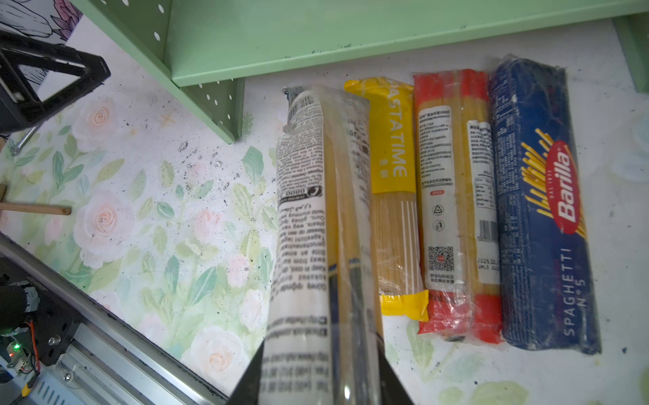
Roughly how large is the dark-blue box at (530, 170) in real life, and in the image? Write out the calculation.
Actual size ≈ 26.3 cm
Opposite edges: (516, 57), (553, 348)
Size in pixels = sqrt((553 - 516)^2 + (348 - 57)^2) = 293 px
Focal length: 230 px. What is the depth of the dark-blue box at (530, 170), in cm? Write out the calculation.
Distance from the camera = focal length * actual size / size in pixels = 230 * 26.3 / 293 = 20.6 cm
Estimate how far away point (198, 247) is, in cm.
31.5
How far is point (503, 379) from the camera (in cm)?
22.9
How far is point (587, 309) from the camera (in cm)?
19.3
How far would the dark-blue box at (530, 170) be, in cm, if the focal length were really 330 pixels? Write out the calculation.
Distance from the camera = focal length * actual size / size in pixels = 330 * 26.3 / 293 = 29.6 cm
